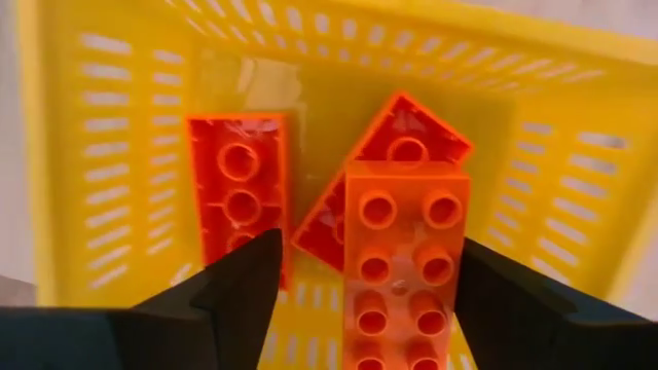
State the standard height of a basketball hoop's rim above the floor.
A standard basketball rim is 10 feet (about 3.05 metres) above the floor.

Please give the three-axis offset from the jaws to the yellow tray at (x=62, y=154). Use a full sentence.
The gripper-frame move from the fingertips to the yellow tray at (x=62, y=154) is 0.077 m left, 0.035 m up and 0.017 m back.

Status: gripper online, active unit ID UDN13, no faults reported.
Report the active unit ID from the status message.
UDN13

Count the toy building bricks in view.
There are three toy building bricks.

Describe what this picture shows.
A black gripper holds an orange toy brick above a yellow plastic basket with two more red-orange bricks inside.

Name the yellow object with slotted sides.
A plastic basket

